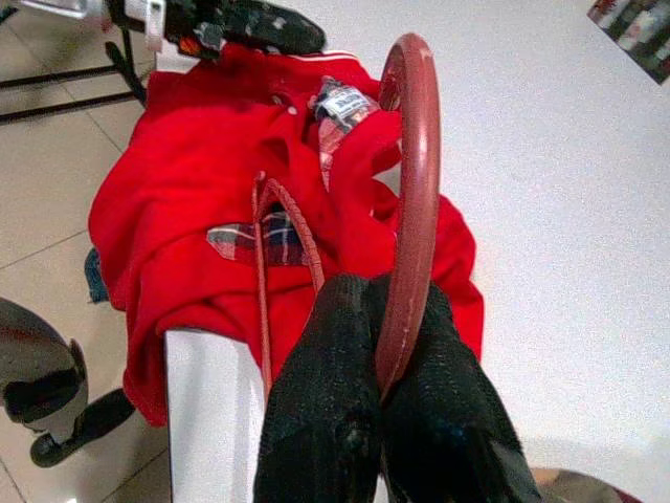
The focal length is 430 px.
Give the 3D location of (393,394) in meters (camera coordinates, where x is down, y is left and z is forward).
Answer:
(0.022, -0.008, 0.063)

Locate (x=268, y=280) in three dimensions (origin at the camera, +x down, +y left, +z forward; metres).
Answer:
(0.021, 0.042, 0.259)

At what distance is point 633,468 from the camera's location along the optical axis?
0.827 feet

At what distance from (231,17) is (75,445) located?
0.824 metres

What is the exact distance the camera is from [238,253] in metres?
0.269

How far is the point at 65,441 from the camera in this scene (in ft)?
2.505

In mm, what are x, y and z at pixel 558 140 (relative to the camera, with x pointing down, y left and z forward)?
(-116, -244, 462)

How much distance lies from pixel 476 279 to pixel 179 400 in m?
0.212

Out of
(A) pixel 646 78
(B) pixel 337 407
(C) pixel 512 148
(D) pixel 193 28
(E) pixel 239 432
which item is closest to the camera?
(B) pixel 337 407

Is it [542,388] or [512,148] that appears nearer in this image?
[542,388]

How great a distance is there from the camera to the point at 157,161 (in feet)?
0.958

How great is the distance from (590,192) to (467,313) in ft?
0.763

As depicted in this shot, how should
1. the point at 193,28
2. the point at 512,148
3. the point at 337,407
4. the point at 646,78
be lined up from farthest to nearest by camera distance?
the point at 646,78
the point at 512,148
the point at 193,28
the point at 337,407

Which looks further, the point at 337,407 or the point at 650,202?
the point at 650,202

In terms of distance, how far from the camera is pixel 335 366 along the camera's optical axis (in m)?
0.060

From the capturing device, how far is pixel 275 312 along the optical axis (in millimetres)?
250

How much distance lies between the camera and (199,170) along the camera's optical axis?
297 millimetres

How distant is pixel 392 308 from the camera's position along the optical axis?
0.198 feet

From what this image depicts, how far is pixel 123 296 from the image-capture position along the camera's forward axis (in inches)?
10.96

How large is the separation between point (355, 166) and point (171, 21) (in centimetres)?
16.5

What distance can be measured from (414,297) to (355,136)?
0.790ft

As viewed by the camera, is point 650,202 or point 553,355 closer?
point 553,355

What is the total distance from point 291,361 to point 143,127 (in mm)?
300
